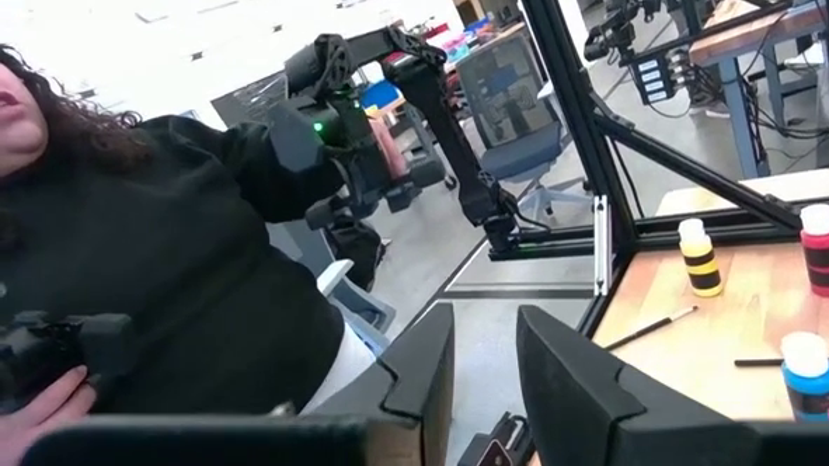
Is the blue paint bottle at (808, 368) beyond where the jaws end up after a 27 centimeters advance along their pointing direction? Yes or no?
no
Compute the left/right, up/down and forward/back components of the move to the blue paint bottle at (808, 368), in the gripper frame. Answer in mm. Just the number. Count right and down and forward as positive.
(261, 149, 190)
